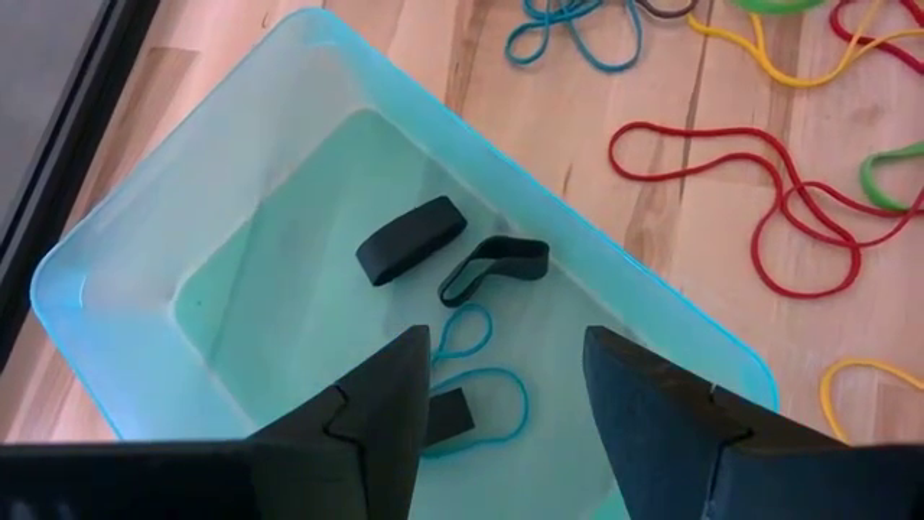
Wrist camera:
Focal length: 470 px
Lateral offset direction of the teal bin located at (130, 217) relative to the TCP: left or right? Left
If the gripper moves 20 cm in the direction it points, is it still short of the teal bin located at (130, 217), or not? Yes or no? No
